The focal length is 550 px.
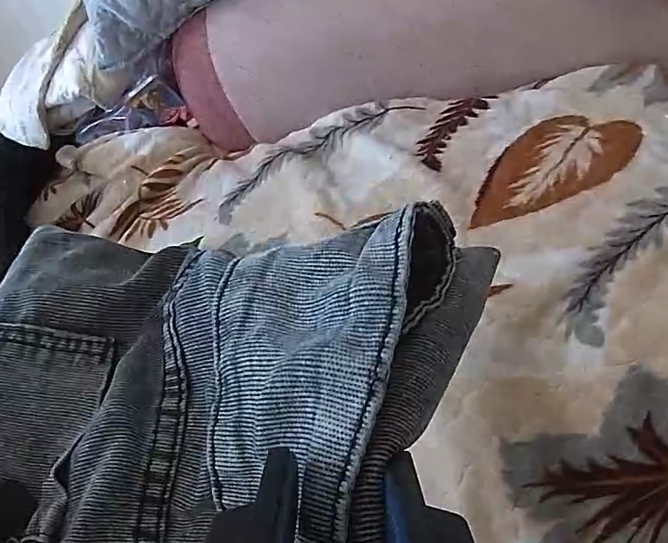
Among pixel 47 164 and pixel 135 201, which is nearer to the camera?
pixel 135 201

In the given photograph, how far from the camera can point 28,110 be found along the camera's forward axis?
2.427ft

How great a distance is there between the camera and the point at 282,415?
14.7 centimetres

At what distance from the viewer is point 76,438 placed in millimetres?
179

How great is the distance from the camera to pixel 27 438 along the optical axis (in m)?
0.179

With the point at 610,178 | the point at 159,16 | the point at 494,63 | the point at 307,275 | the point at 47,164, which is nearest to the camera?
the point at 307,275

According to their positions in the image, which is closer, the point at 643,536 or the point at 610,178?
the point at 643,536

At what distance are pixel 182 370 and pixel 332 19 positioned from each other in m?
0.493

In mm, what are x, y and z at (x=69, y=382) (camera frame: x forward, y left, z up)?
(192, 104, -42)

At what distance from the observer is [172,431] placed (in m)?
0.168

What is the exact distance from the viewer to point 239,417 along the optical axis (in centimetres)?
15.8

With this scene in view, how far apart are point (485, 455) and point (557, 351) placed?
8.2 centimetres

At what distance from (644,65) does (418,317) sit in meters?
0.483

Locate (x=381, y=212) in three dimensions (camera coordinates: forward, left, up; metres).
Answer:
(0.459, -0.040, 0.050)

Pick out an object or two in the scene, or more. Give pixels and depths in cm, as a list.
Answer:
- pants [235,335]: 17.3 cm

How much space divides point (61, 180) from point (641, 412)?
859 mm

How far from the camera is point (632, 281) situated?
0.313 meters

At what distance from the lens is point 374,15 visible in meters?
0.537
